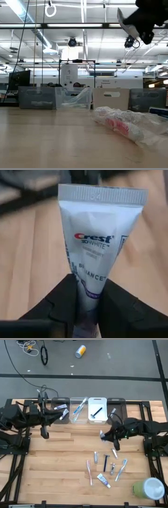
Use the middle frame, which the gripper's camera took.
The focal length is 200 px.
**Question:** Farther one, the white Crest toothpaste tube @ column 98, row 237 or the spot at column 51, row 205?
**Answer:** Looks like the spot at column 51, row 205.

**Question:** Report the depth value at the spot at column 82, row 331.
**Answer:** Looks like 96 millimetres.

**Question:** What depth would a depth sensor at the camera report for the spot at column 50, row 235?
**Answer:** Somewhere near 502 millimetres.

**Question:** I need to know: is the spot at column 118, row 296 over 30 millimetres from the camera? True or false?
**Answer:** true

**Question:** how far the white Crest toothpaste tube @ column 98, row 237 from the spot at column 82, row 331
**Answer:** Approximately 47 millimetres.

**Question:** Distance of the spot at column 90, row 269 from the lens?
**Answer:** Maybe 87 millimetres.

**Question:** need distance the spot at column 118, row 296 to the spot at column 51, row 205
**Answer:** My estimate is 558 millimetres.

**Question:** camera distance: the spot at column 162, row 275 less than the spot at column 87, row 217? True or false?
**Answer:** false

